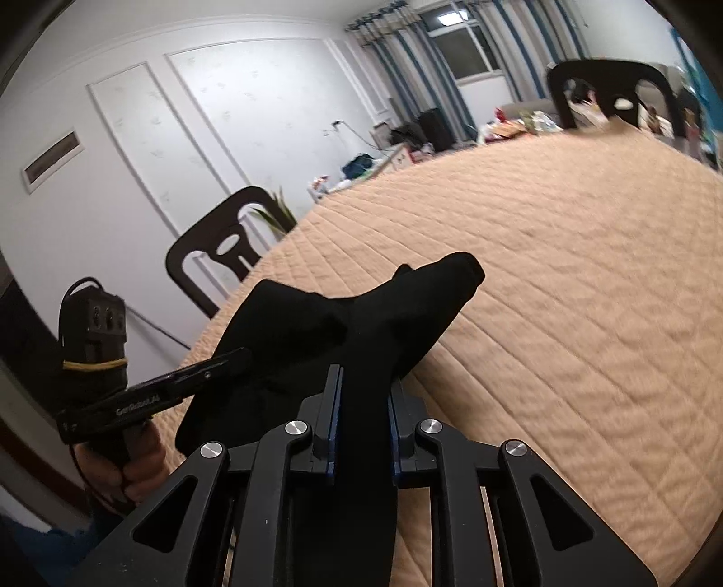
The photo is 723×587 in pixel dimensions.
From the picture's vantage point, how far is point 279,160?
1872 millimetres

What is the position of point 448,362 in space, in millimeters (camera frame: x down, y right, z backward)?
(43, 65, -190)

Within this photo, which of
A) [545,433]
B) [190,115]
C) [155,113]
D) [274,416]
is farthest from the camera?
[190,115]

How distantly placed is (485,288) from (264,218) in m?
1.813

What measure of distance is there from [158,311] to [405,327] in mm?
1478

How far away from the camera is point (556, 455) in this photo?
0.104 metres

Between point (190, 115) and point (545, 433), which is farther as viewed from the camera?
point (190, 115)

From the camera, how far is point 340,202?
0.661 m

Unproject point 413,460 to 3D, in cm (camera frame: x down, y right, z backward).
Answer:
(4.5, 1.6, -7.0)

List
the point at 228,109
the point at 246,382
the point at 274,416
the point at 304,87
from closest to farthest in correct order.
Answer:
the point at 274,416
the point at 246,382
the point at 228,109
the point at 304,87

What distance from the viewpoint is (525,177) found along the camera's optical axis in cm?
32.9

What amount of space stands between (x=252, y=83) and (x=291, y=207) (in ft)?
3.868

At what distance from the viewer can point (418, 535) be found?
0.360ft

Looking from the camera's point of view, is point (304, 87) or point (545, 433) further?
point (304, 87)

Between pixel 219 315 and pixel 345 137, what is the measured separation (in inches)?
105.46

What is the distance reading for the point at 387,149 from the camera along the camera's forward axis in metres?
2.902

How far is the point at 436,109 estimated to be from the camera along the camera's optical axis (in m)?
3.147

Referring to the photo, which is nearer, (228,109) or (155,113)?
(155,113)

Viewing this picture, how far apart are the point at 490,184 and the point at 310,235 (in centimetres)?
36.5

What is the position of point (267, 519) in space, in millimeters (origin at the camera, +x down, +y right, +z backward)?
(46, -20, -44)

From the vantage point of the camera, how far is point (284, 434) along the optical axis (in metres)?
0.074

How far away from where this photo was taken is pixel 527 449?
62 millimetres

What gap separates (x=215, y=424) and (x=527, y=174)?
19.34 inches
